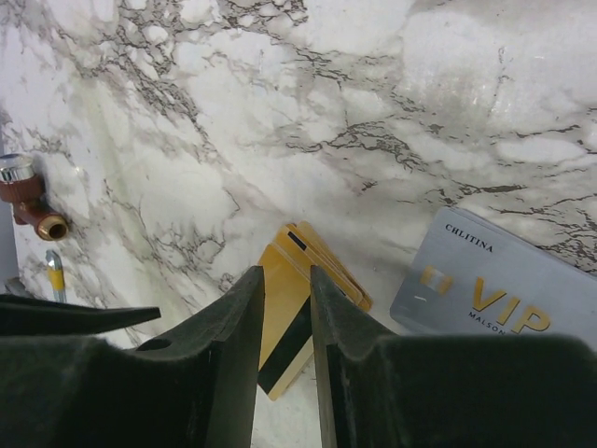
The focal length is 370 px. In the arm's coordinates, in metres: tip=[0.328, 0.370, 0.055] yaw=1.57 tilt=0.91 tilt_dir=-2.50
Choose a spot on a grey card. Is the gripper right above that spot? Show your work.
Grey card: at (478, 280)
Where the gripper would land: (335, 255)
Offset right in the image ≈ 0.066 m
Offset up in the image ≈ 0.002 m
Image right, in the arm's axes = (cos(yaw), sin(yaw)) = (cos(1.57), sin(1.57)) = (0.001, 1.000)
Image up, in the arm's axes = (-sin(yaw), cos(yaw)) = (-1.000, 0.001)
Move = offset right * image right + offset up * image up = 0.066 * (0.001, 1.000) + 0.002 * (-1.000, 0.001) = (-0.002, 0.066) m
Target = tip + move = (0.328, 0.370) + (-0.002, 0.066) = (0.326, 0.436) m
Distance to move = sqrt((-0.002)^2 + 0.066^2) = 0.066 m
Lined up (within 0.02 m)? 0.066 >= 0.02, so no
